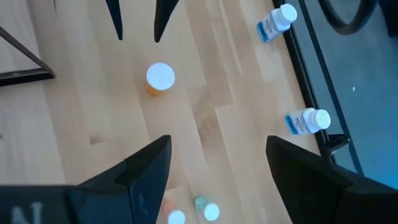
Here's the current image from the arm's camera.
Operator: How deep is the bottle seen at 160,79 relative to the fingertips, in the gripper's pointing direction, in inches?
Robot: 8.7 inches or so.
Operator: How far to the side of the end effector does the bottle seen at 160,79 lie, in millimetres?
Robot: Probably 73 millimetres to the left.
